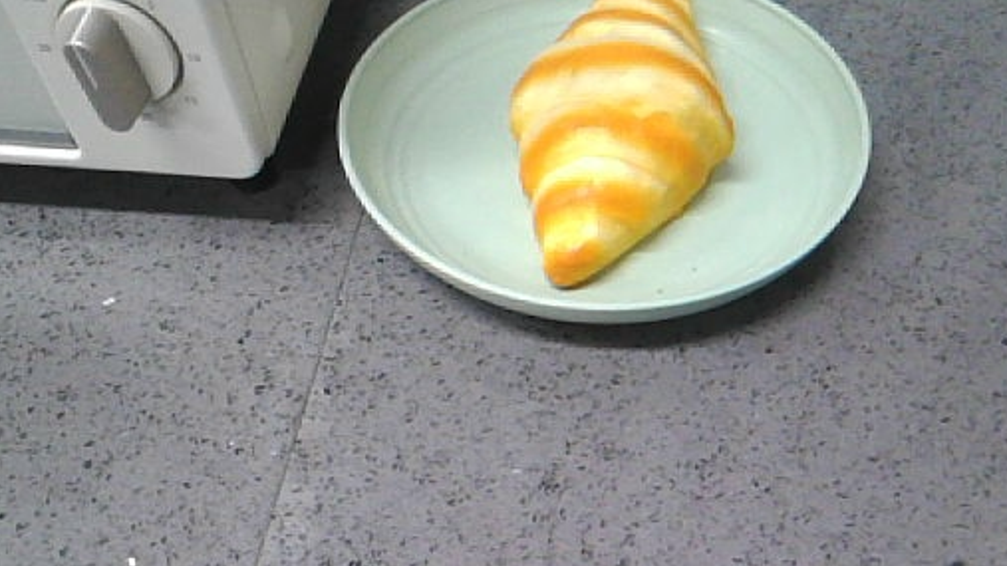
Suppose a pointer is wrongly resting on the bread at column 620, row 124 instead of the cream-white TOSHIBA oven at column 86, row 66. To fix it, should it slide left or right in the picture? Answer in JSON.
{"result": "left"}
Which should a helper touch first if told to work through the objects from right to left in this photo, the bread at column 620, row 124 or the cream-white TOSHIBA oven at column 86, row 66? Answer in JSON.
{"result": "the bread"}
